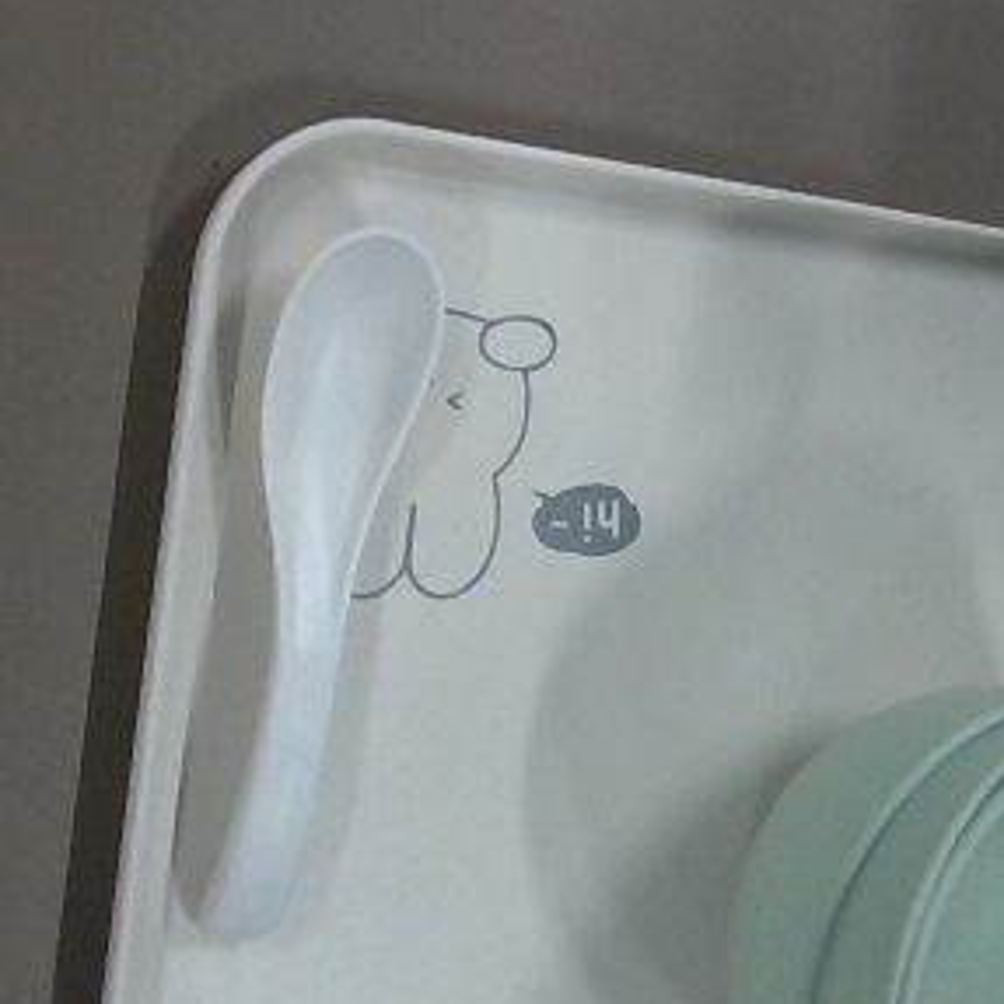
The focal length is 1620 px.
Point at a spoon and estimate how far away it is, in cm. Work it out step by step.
Position in the image: (362, 316)
Opposite edges: (203, 921), (386, 228)
Span in the image = √((386 − 203)² + (921 − 228)²) = 717 px
Physical span ≈ 14.3 cm
Distance = focal length × physical span / span in the image = 1620 × 14.3 / 717 = 32.3 cm
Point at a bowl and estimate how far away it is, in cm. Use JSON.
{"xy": [844, 795], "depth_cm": 34.6}
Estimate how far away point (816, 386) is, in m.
0.393
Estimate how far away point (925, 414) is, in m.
0.408
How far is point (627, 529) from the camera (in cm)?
37.3
